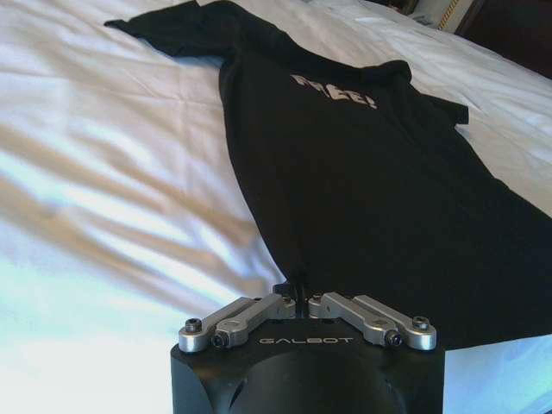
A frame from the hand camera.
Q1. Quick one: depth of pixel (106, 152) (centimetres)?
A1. Approximately 27.9 centimetres

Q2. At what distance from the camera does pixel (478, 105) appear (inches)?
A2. Approximately 34.6 inches

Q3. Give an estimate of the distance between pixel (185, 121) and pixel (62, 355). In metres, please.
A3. Approximately 0.239 metres

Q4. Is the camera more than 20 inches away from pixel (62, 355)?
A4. No

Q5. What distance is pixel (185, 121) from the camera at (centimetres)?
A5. Approximately 34.5 centimetres

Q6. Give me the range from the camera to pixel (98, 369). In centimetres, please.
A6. Approximately 18.0 centimetres

